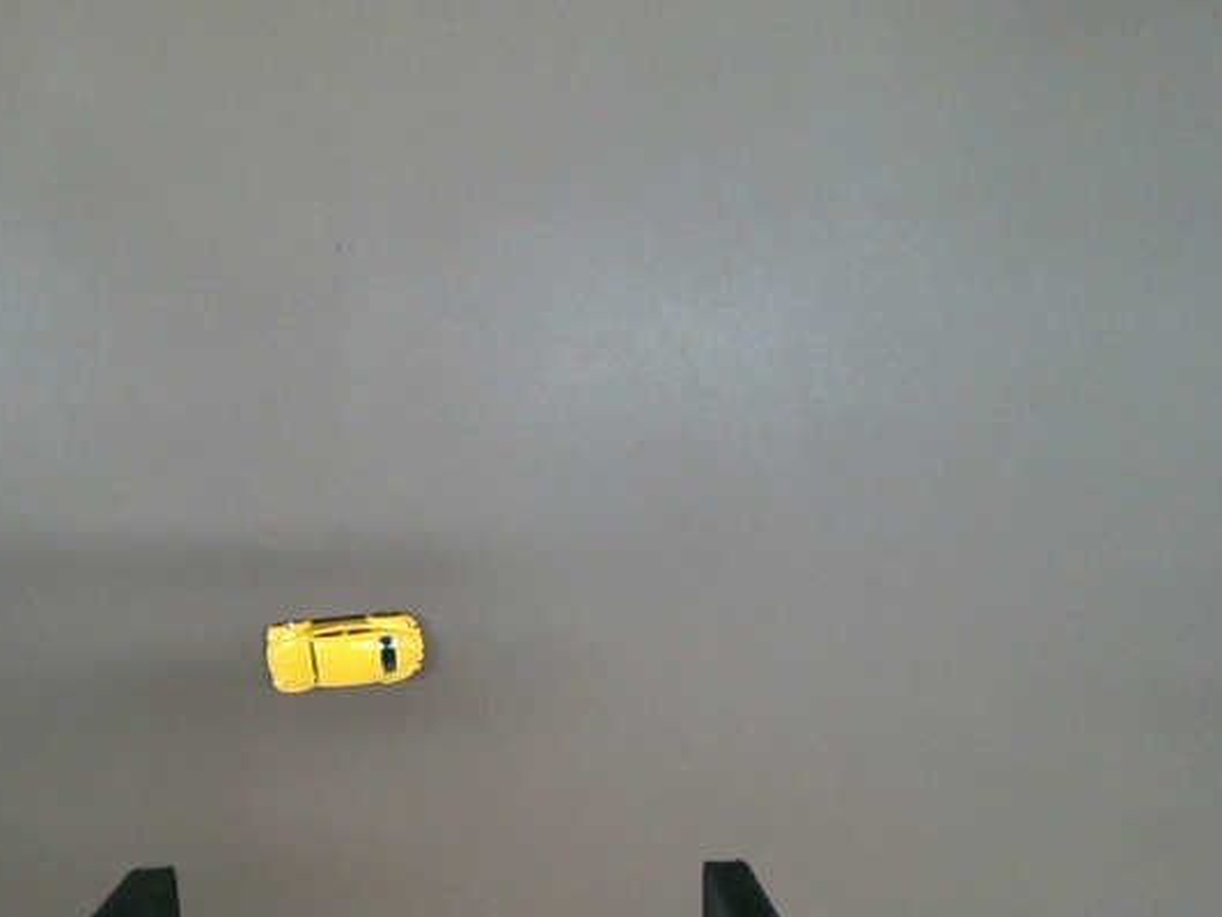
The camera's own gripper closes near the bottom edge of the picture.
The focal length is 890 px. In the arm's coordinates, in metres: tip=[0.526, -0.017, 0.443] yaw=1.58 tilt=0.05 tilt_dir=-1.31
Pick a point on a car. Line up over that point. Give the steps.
Car: pixel (342, 652)
Going straight down, the gripper lands at: (510, 555)
Offset right in the picture ≈ -0.112 m
Offset up in the picture ≈ -0.061 m
Picture right, in the arm's axes = (cos(yaw), sin(yaw)) = (cos(1.58), sin(1.58)) = (-0.009, 1.000)
Picture up, in the arm's axes = (-sin(yaw), cos(yaw)) = (-1.000, -0.009)
Move = offset right × picture right + offset up × picture up = -0.112 × (-0.009, 1.000) + (-0.061) × (-1.000, -0.009) = (0.062, -0.111) m
Goal = tip + move = (0.526, -0.017) + (0.062, -0.111) = (0.588, -0.128) m
Length of the move = √(0.062² + (-0.111)²) = 0.127 m
Lined up already (within 0.02 m)? 0.127 ≥ 0.02, so no
